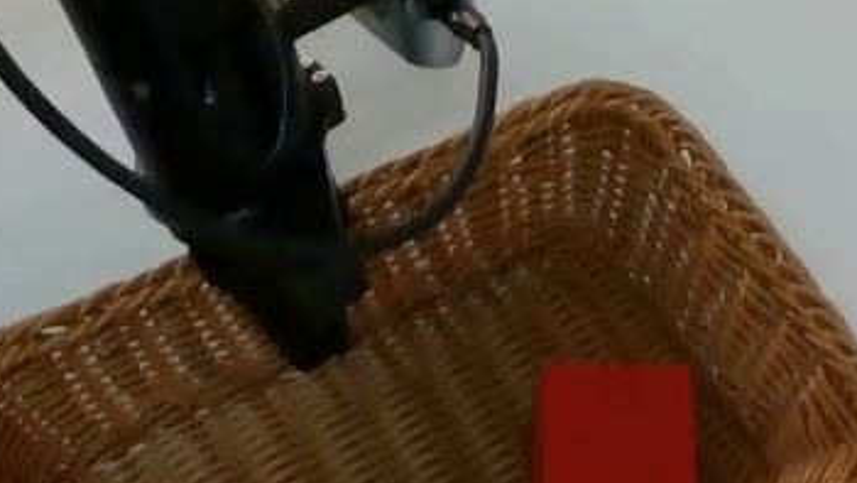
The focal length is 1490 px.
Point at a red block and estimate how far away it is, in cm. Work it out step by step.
Pixel: (615, 481)
Edge pixels: (532, 454), (696, 454)
Apparent span = 696 − 532 = 164 px
Physical span ≈ 5.4 cm
Distance from the camera = focal length × physical span ÷ apparent span = 1490 × 5.4 ÷ 164 = 49.1 cm
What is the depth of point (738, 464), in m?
0.552
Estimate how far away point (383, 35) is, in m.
0.489
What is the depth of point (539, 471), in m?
0.490
